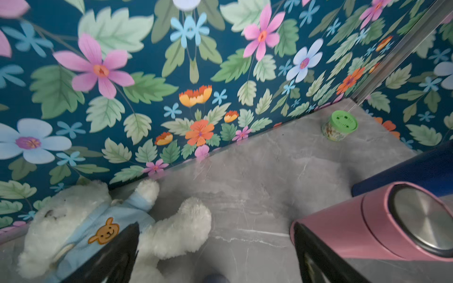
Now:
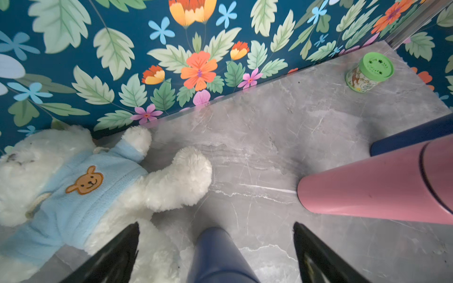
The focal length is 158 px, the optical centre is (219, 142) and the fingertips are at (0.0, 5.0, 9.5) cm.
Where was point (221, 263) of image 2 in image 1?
out of view
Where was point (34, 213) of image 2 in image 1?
[58, 263]
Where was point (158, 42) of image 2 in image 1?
[169, 117]
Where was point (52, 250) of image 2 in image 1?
out of view
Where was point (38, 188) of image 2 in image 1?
[64, 240]
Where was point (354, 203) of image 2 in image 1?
[343, 244]
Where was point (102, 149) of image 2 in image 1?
[117, 201]
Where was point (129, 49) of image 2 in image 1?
[148, 124]
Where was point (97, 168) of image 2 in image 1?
[114, 219]
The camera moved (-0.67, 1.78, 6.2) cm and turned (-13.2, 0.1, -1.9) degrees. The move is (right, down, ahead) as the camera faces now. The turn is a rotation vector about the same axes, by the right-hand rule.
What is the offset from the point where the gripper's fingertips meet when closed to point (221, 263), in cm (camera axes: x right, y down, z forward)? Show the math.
Match in image 1: out of view, so can't triangulate
Depth ≈ 13.9 cm
Right of the camera ≈ 0.2 cm
Down from the camera ≈ 10.0 cm
From the fingertips = (right, down, depth) - fingertips = (0.2, 10.0, 13.9) - (0.0, 5.0, 9.5) = (0.2, 5.0, 4.4) cm
Would the fingertips close on that exact spot? no
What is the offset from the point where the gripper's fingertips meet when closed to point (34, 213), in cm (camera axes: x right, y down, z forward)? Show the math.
Match in image 1: (58, 263)
Lens distortion: small
With the camera's turn undone = (58, 263) rotated by (13.2, -0.1, 1.9) degrees = (75, 209)
Shift in x = 75 - 34 = 41 px
Pixels from centre = 75 - 219 = -144 px
Depth = (focal length · move right - pixels from centre · move ahead) / shift = (158 · (-0.67) - (-144) · 6.2) / 41 = (-105.86 - (-892.8)) / 41 = 786.94 / 41 = 19.2 cm
Right of the camera ≈ -22.5 cm
Down from the camera ≈ 8.1 cm
From the fingertips = (right, down, depth) - fingertips = (-22.5, 8.1, 19.2) - (0.0, 5.0, 9.5) = (-22.5, 3.1, 9.7) cm
Would the fingertips close on that exact spot? no
